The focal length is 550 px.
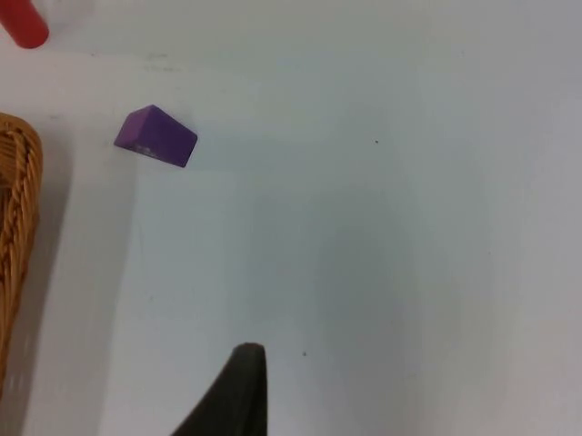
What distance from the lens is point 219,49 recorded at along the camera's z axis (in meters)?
0.45

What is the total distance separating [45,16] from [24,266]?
0.736 feet

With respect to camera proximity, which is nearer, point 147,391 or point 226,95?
point 147,391

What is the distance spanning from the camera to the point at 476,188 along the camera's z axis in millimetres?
407

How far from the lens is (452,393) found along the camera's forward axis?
1.178 feet

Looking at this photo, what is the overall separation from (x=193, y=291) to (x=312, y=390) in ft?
0.35

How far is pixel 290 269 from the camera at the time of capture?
0.39 metres

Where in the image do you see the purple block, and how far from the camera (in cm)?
(157, 136), 40.1 cm

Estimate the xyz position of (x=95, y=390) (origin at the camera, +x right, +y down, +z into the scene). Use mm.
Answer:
(-127, 102, 364)

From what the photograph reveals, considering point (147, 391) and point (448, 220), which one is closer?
point (147, 391)

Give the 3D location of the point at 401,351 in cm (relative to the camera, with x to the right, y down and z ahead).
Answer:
(7.4, 7.8, 36.9)

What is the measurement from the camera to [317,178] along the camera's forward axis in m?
0.41

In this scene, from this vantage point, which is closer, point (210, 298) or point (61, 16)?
point (210, 298)

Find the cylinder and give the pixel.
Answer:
[19, 23]

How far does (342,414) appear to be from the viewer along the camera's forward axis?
1.167 feet

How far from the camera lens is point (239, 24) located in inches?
18.16

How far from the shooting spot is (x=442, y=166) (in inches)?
16.31

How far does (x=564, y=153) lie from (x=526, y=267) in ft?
0.32

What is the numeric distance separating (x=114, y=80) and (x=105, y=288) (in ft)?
0.56
